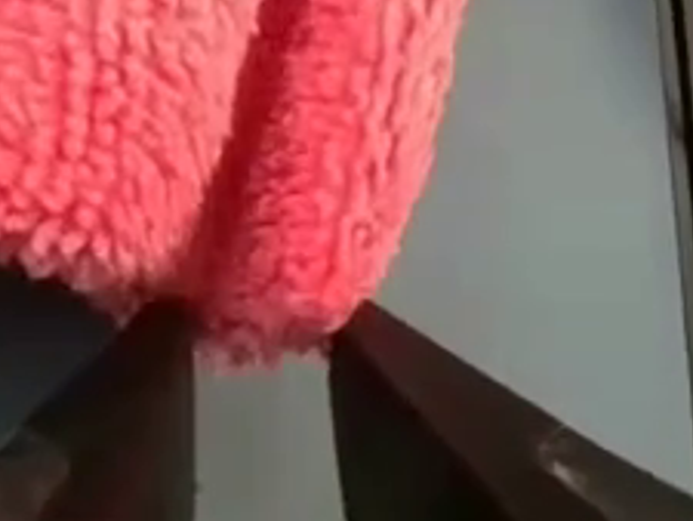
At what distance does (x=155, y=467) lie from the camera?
2.85 inches

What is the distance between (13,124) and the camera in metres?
0.09

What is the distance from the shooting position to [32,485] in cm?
6.5

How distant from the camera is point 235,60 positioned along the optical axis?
0.10 meters

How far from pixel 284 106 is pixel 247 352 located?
0.085ft

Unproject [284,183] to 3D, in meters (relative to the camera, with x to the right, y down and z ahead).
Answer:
(-0.006, -0.008, 0.101)

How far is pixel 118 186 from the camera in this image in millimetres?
90

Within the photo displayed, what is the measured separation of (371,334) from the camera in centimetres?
9.8

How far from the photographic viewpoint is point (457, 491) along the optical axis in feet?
0.24

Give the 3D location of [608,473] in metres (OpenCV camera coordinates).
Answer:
(0.017, 0.014, 0.073)

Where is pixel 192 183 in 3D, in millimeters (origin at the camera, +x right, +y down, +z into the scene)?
(-15, -8, 98)

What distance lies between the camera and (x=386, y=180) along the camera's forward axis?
0.10m

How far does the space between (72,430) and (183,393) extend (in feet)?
0.04

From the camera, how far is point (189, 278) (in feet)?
0.33
